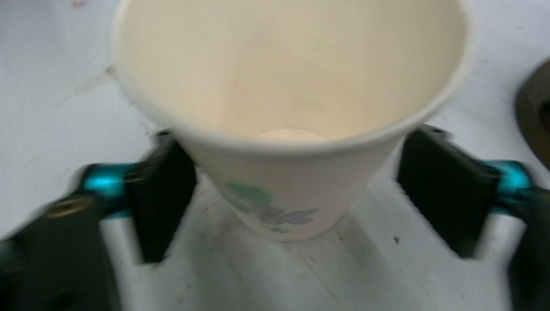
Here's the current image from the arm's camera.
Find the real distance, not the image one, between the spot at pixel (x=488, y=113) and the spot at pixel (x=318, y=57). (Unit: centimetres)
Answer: 10.9
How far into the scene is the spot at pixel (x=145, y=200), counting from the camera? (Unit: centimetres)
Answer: 6.5
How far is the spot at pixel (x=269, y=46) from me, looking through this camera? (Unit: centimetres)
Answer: 9.0
